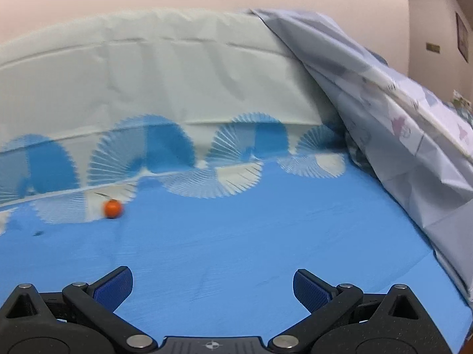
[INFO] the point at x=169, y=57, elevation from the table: 27.3 cm
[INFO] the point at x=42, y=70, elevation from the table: 29.9 cm
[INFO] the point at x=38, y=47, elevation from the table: 36.2 cm
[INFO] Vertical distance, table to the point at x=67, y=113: 18.0 cm
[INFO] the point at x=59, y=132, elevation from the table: 14.2 cm
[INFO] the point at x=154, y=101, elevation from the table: 17.1 cm
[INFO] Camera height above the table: 27.4 cm
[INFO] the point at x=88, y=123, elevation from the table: 14.5 cm
